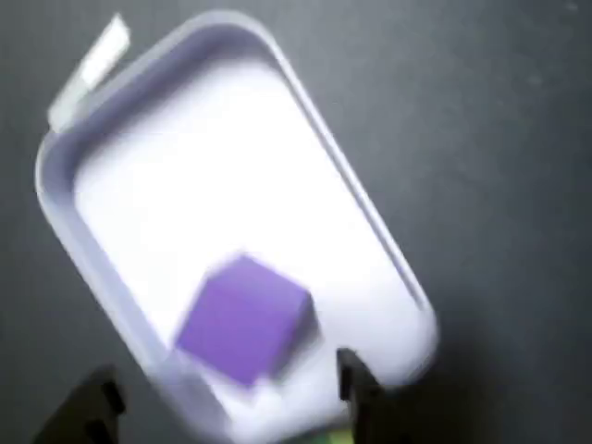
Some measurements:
> Tell me the distance from the camera to the spot at (568,195). Reply in plain English.
The spot at (568,195) lies at roughly 9.5 cm from the camera.
> how far is it the purple block at (246,317) to the spot at (454,289)
Reply in plain English.
The distance separating the purple block at (246,317) and the spot at (454,289) is roughly 6.6 cm.
> The purple block at (246,317) and the spot at (301,218): which of them is farther from the lens? Reply in plain English.
When the purple block at (246,317) and the spot at (301,218) are compared by camera distance, the farther is the spot at (301,218).
> What is the direct line distance between the spot at (568,195) and the spot at (301,218)? Reply in plain English.
The 3D distance between the spot at (568,195) and the spot at (301,218) comes to 8.1 cm.
> Distance of the spot at (454,289) from the lens? Reply in plain English.
Measured from the camera, the spot at (454,289) is 10.2 cm away.
